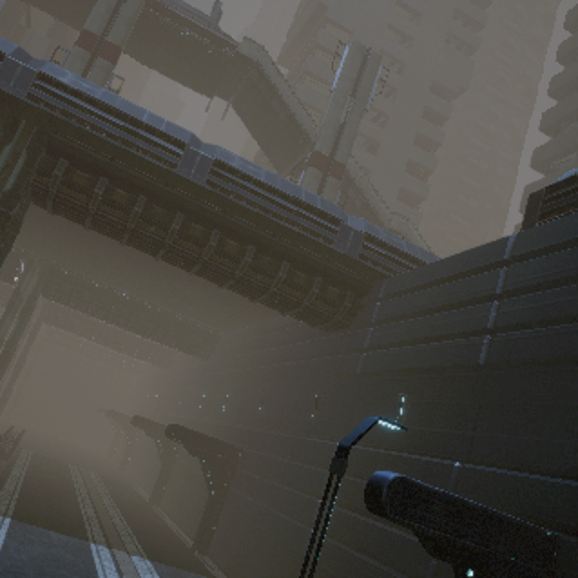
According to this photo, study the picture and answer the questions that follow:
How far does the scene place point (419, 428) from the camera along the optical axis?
51.5ft

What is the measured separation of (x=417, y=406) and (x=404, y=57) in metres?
48.6

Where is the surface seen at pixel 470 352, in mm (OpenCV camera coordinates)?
(4464, 1595, 14792)

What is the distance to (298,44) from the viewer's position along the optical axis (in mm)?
60277

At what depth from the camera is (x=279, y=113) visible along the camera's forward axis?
36.3 metres

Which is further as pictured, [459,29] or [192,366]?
[459,29]

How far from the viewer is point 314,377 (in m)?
22.9

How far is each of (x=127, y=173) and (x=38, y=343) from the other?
55.7 meters

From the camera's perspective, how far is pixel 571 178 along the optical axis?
48.6 ft

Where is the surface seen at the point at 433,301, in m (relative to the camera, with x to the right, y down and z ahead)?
(4.16, 0.38, 17.27)

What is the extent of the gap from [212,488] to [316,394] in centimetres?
757

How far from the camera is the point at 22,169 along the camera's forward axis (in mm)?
17833

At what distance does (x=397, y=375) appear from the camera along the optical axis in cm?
1776

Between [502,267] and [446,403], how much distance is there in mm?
3795

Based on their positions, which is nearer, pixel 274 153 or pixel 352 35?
pixel 274 153

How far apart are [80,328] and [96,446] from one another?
88.7 feet

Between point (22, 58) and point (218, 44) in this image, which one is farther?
point (218, 44)

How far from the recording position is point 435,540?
961cm

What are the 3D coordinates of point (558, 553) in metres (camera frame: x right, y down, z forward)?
(4.65, 4.60, 10.28)

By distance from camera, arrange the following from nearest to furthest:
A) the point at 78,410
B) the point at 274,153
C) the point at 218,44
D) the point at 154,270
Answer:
the point at 154,270, the point at 218,44, the point at 274,153, the point at 78,410

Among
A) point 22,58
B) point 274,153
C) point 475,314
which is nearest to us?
point 475,314

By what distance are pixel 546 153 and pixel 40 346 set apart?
185ft

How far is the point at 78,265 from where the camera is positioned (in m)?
34.3
